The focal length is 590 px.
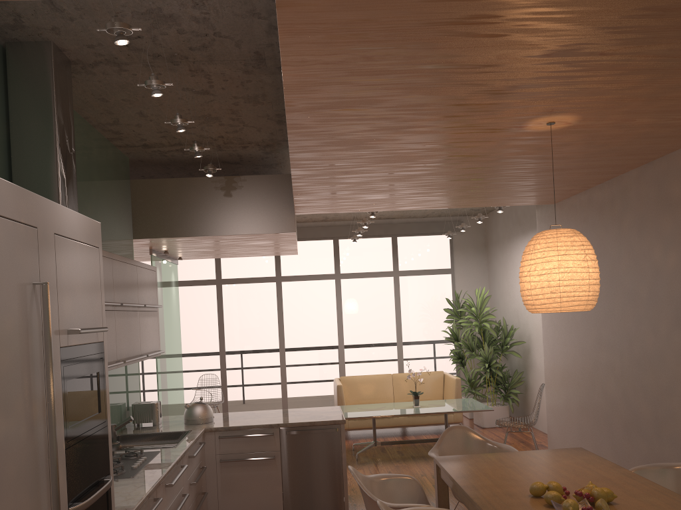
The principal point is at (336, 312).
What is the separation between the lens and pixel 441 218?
1027 centimetres

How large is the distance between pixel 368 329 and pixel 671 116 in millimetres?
7239

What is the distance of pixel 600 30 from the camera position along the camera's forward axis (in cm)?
212

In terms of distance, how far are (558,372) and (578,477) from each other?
278cm

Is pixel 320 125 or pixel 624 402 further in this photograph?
pixel 624 402

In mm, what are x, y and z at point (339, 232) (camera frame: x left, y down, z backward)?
(-57, -1378, -10117)

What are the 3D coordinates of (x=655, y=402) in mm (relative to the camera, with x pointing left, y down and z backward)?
(-2350, 670, -4322)

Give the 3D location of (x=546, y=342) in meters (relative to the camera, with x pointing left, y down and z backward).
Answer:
(-2.23, 0.33, -6.21)

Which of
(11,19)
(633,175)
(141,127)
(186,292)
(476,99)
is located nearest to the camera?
(476,99)

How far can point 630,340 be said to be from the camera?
461cm

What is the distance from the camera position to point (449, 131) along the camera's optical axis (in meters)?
3.25

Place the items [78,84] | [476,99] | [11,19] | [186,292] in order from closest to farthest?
[476,99] → [11,19] → [78,84] → [186,292]

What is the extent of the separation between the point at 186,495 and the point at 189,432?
0.84m

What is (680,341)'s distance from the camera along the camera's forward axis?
3996 millimetres

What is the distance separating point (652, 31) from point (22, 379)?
250 cm

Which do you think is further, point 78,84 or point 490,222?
point 490,222

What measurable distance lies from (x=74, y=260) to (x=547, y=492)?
242 centimetres

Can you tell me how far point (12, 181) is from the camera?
3304mm

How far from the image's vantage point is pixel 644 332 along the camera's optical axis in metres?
4.41

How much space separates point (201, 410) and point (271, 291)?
5.08 metres

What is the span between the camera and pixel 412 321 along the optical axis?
10.2 meters

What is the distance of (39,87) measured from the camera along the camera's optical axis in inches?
127

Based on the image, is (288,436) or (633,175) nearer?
(633,175)
